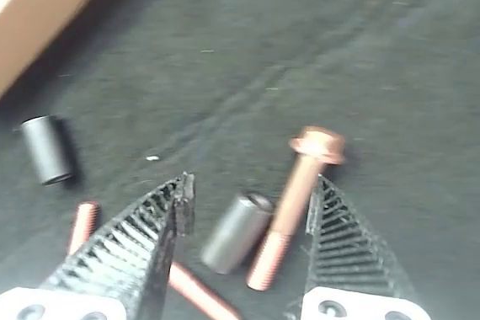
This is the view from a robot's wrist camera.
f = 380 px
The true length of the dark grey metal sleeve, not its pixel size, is 0.04 m.
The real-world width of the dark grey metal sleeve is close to 0.02 m.
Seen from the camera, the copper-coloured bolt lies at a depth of 0.16 m.
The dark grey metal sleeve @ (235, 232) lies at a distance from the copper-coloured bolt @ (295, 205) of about 0.03 m.
